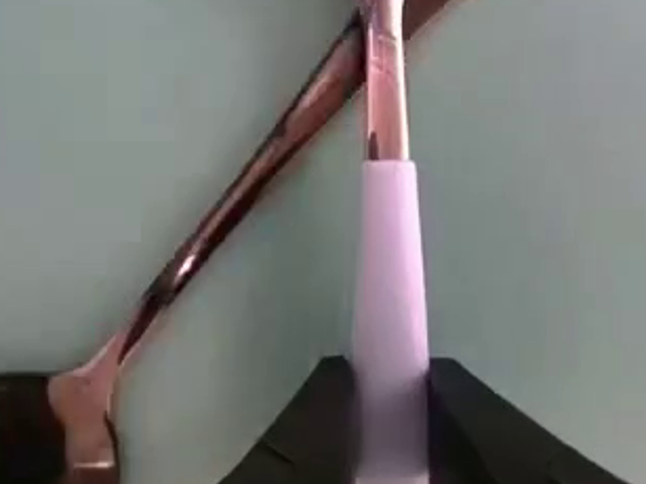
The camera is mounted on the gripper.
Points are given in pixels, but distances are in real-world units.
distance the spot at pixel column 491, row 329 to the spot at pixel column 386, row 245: 3 cm
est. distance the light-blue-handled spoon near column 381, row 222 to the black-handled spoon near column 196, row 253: 3 cm
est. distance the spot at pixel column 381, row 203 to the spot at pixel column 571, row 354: 5 cm
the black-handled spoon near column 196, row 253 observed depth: 12 cm
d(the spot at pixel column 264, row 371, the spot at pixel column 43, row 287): 4 cm
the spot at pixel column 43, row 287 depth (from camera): 12 cm
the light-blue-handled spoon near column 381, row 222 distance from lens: 10 cm
